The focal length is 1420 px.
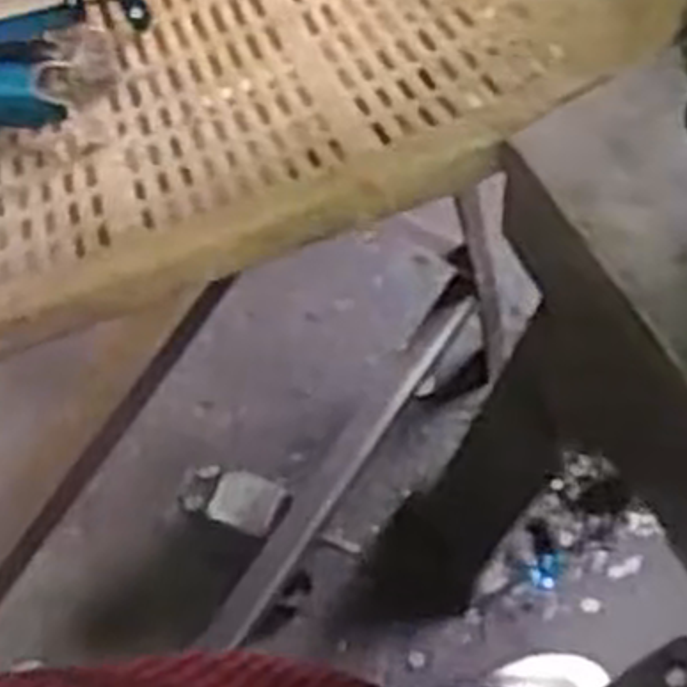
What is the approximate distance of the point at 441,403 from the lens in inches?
51.94

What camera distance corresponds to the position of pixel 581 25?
658mm

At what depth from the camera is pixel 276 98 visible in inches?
28.16

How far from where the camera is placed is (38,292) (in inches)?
24.46

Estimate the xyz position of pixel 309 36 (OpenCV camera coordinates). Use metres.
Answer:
(-0.019, -0.166, 0.756)

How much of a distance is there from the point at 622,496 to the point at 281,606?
31.1 centimetres

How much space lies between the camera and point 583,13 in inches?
26.01

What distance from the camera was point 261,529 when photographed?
117.3cm

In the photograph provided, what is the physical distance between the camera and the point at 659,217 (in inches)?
21.75

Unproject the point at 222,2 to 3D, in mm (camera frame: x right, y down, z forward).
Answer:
(-69, -194, 795)

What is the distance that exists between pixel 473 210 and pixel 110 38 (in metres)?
0.412

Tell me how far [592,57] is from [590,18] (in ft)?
0.088

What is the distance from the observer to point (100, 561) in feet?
4.201

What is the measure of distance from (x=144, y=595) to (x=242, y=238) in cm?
69.2

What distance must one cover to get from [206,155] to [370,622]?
64.7cm

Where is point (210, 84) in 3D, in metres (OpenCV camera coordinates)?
(-0.071, -0.138, 0.751)

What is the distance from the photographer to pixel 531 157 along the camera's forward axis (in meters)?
0.578
